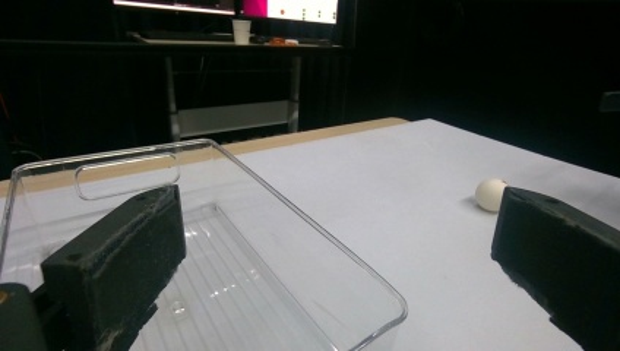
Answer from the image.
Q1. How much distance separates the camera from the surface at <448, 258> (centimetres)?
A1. 31.1 cm

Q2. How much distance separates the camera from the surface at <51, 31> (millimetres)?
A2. 1127 mm

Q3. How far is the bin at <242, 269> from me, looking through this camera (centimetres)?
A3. 27.6 cm

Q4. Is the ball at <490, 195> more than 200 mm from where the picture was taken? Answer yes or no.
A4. Yes

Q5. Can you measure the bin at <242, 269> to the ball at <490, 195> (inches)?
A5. 11.7 in

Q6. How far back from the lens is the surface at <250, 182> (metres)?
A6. 0.269 m

